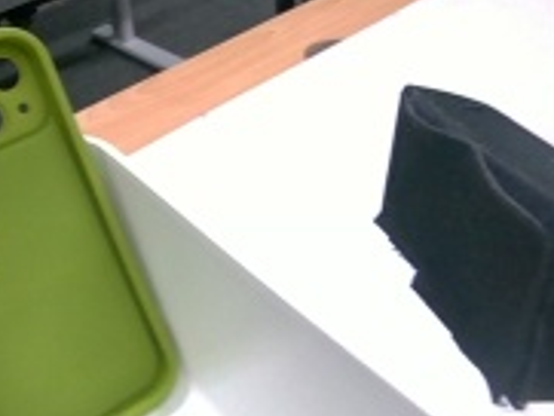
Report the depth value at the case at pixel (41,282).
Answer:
The camera is 23.4 centimetres from the case at pixel (41,282).
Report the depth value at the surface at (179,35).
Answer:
The camera is 191.1 centimetres from the surface at (179,35).
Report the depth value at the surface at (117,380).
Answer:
The camera is 25.1 centimetres from the surface at (117,380).
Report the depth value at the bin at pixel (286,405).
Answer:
The camera is 20.8 centimetres from the bin at pixel (286,405).
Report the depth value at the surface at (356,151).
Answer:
The camera is 39.9 centimetres from the surface at (356,151).
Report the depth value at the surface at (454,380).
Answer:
The camera is 28.1 centimetres from the surface at (454,380).
